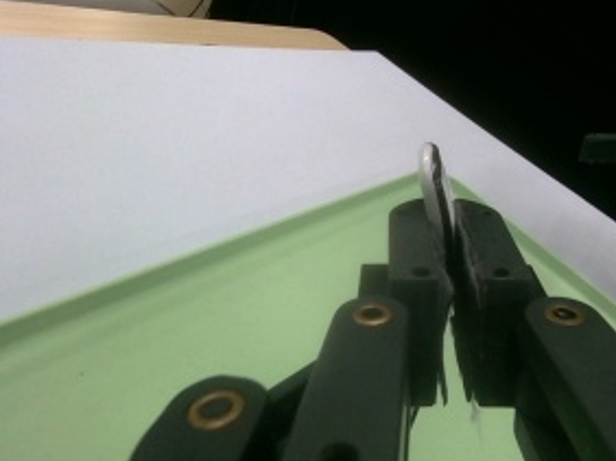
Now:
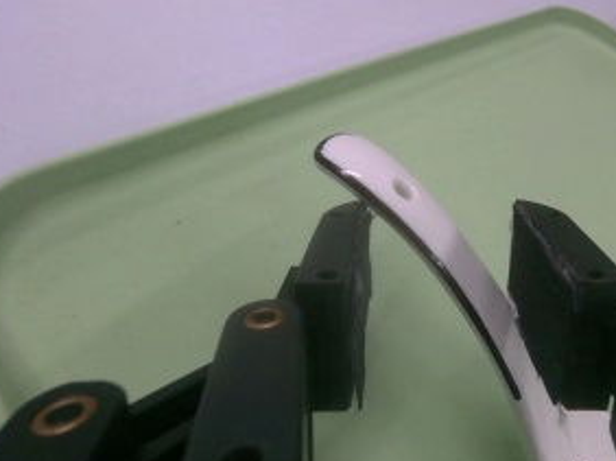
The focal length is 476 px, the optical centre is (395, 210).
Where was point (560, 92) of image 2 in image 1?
hidden
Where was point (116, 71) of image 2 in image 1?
[48, 230]
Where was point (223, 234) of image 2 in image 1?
[125, 379]
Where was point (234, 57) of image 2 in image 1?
[151, 216]
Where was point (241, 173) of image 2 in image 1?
[145, 325]
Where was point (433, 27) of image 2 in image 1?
[324, 185]
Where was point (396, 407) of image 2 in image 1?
out of view
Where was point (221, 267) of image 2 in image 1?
[120, 408]
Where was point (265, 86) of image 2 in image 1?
[174, 243]
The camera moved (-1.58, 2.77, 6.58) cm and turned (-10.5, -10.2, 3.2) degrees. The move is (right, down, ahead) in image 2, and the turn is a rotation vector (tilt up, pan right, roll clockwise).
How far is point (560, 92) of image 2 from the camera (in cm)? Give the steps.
Match in image 1: hidden, so can't triangulate
Depth ≈ 27.2 cm
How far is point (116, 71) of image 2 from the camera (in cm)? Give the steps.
Match in image 1: (48, 230)
Lens distortion: small
Corrected for the turn = (48, 230) rotated by (10.5, 10.2, -3.2) degrees = (162, 160)
Disparity in y = 160 − 71 = 89 px
Pixels from centre = 160 − 210 = -50 px
Depth = (focal length × move down − pixels from centre × move ahead) ÷ disparity = (476 × 2.77 − (-50) × 6.58) ÷ 89 = (1318.52 − (-329)) ÷ 89 = 1647.52 ÷ 89 = 18.5 cm
